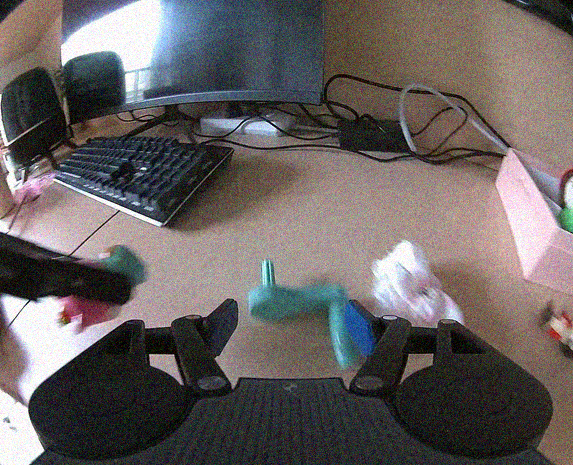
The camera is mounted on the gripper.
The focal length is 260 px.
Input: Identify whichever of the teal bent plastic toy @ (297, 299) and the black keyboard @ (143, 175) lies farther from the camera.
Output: the black keyboard
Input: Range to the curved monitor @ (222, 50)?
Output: 0.303 metres
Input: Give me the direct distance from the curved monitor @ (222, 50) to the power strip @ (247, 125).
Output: 0.150 metres
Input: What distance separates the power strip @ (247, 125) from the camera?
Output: 0.436 metres
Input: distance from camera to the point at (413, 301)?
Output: 0.163 metres
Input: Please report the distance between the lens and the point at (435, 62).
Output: 0.308 metres
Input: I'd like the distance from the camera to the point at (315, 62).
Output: 0.268 metres
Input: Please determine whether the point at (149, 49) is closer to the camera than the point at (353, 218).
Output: no
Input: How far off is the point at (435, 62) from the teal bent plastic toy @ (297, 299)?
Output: 0.403 metres
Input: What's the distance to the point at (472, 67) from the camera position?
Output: 0.284 metres
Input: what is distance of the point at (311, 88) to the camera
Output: 0.287 metres
